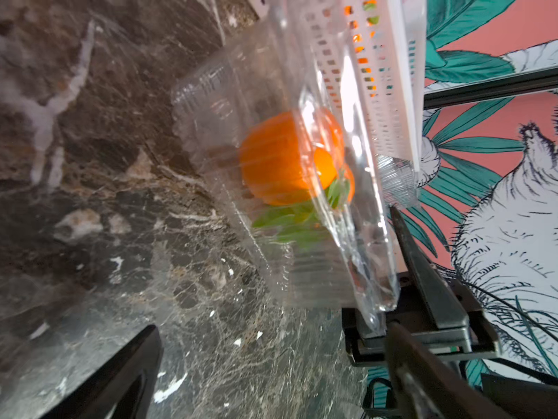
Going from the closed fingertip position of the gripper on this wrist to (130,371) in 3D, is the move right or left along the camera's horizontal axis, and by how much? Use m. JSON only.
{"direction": "left", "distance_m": 0.044}

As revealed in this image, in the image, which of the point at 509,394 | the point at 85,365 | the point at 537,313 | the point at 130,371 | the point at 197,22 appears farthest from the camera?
the point at 537,313

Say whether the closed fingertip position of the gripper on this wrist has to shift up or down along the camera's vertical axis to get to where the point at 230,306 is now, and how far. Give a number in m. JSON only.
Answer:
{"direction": "down", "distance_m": 0.020}

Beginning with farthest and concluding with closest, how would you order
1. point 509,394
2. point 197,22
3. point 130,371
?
point 509,394 > point 197,22 > point 130,371

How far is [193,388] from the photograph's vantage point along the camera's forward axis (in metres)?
0.150

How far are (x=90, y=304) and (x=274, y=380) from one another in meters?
0.189

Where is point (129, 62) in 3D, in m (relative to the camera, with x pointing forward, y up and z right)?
(0.110, 0.068, -0.074)

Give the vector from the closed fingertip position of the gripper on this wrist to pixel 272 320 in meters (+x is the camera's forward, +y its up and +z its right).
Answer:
(0.127, -0.049, -0.003)

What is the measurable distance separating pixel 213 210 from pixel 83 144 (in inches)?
3.06

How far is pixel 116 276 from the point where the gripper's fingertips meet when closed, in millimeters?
78

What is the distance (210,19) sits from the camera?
151 mm

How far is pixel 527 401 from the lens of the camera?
6.42 inches

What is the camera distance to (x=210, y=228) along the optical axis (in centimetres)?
15.7

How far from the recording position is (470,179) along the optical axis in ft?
1.911

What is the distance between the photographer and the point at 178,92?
129 millimetres

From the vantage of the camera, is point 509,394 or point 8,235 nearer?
point 8,235

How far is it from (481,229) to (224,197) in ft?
2.124

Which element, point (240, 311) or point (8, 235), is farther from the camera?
point (240, 311)

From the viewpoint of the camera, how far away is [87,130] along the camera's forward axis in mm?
98

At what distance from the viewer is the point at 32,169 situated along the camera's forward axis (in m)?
0.084

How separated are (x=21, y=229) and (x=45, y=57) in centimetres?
6.2

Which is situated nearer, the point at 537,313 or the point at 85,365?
the point at 85,365

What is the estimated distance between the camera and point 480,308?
15.7 cm

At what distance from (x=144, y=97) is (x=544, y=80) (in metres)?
0.794

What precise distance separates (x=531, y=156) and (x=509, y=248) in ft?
0.643

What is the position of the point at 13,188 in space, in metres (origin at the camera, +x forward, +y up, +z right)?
(0.080, 0.007, -0.096)

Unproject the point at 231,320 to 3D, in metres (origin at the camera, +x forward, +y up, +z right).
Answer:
(0.177, -0.078, -0.037)
